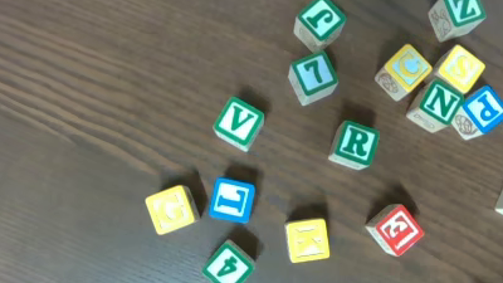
(1) Which way, up or down in the image, would the animal-picture cube at <322, 18> have to slide to end up at the yellow cube at <308, 242>? Format: JSON
Solution: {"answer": "down"}
(2) Is the width of the yellow cube at <308, 242> larger than 5 centimetres? Format: JSON
Solution: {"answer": false}
